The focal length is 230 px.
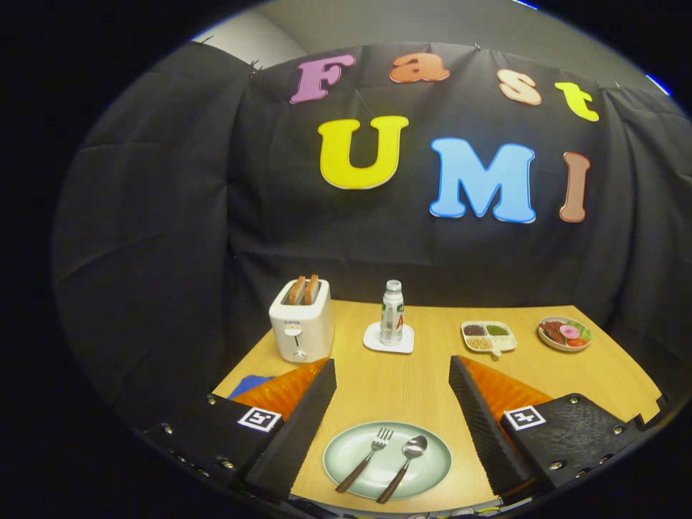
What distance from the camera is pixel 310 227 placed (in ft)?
2.542

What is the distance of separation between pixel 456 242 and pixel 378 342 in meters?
0.414

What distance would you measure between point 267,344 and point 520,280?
2.742ft

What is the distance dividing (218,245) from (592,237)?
1467 mm

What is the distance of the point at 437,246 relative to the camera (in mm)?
679

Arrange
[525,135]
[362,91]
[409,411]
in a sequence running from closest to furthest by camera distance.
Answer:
[409,411] < [525,135] < [362,91]

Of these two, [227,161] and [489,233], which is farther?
[227,161]

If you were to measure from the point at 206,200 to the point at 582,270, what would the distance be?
1.480 meters

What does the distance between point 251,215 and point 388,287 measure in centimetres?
61.9

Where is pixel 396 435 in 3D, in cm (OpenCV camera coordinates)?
(5.8, 33.3, 26.6)

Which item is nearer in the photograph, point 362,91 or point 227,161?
point 362,91

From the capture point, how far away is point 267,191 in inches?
30.78

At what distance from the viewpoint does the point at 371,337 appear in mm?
570

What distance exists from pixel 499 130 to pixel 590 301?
2.982 ft

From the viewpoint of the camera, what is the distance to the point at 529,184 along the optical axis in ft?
1.726

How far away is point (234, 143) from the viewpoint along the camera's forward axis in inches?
29.90

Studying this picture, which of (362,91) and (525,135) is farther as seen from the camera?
(362,91)

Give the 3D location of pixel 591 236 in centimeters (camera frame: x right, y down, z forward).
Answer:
(89.8, -10.8, 48.9)

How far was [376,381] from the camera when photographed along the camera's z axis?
42.3cm

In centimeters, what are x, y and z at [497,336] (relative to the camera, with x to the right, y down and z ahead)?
(39.4, 24.5, 49.5)

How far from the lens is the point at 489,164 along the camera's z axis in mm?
550

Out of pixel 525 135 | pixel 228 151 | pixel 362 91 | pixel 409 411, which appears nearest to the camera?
pixel 409 411

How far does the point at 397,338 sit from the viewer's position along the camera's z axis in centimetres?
53.3
